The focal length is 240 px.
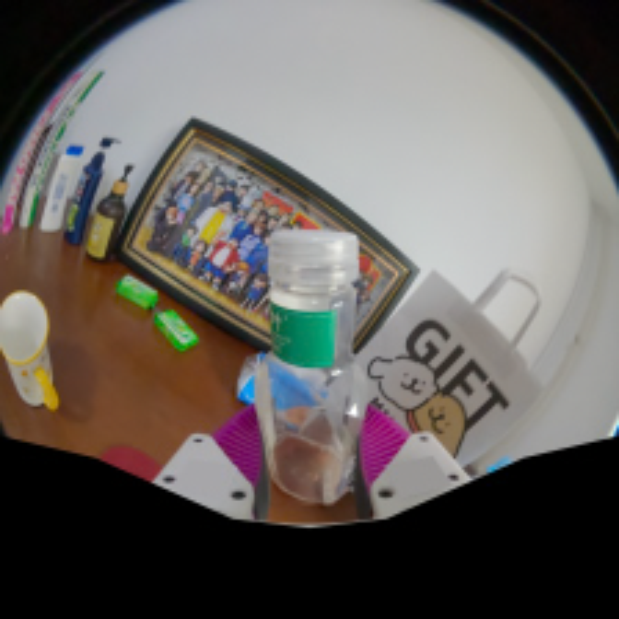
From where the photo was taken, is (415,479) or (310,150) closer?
(415,479)

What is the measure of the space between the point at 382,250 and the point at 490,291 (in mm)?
241

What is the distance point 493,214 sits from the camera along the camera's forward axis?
0.52 meters

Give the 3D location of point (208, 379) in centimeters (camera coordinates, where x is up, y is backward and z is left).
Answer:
(-11.5, -35.0, 16.4)

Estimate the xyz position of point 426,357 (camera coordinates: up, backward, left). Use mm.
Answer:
(-81, -355, -188)

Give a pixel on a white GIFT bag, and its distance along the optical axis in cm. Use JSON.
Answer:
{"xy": [457, 374], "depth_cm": 31.6}

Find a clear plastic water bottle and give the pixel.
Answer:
[310, 374]

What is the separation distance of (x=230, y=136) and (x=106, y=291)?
1.202 ft

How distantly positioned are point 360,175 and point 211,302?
419mm

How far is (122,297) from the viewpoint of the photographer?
13.22 inches

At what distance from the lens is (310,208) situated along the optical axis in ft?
1.47

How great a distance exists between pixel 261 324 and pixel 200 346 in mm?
138

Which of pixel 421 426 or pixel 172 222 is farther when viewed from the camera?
pixel 172 222

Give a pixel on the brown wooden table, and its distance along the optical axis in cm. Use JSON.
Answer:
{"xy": [111, 346], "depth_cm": 25.3}

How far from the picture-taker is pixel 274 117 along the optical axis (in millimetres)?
395

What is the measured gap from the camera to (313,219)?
0.46m

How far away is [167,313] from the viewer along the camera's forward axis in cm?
36.5

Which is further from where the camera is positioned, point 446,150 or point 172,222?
point 446,150

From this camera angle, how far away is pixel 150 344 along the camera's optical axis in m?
0.32

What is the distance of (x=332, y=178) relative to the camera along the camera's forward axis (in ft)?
1.52
